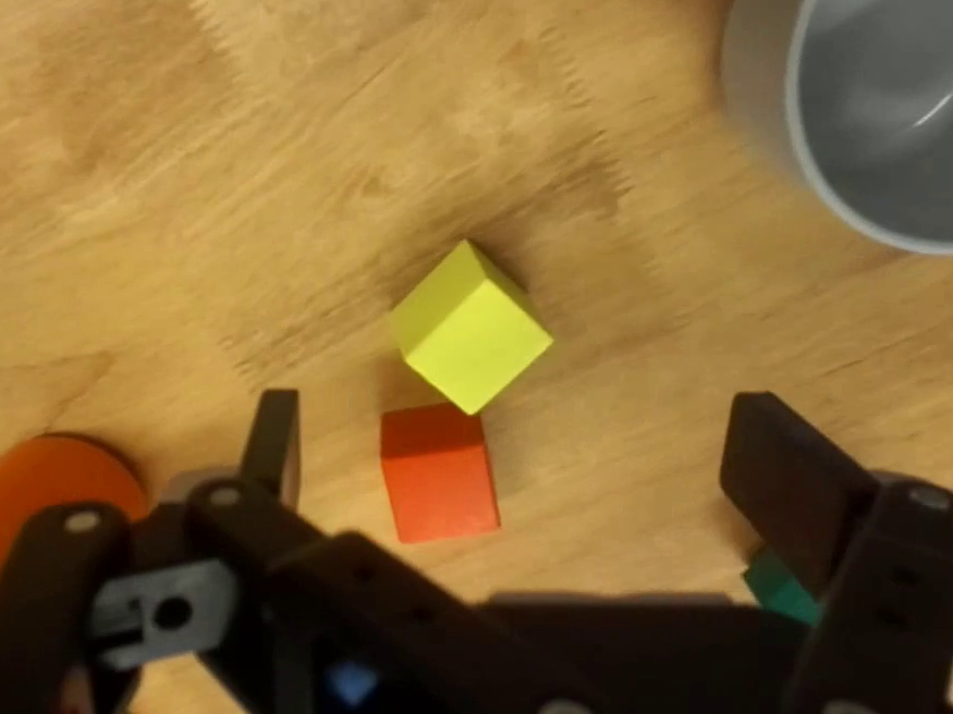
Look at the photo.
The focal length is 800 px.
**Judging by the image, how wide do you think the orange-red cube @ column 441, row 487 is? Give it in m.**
0.032 m

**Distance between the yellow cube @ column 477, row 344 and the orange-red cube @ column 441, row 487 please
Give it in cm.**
5.0 cm

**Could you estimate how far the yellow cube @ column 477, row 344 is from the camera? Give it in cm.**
22.2 cm

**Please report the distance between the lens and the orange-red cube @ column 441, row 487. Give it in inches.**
9.6 in

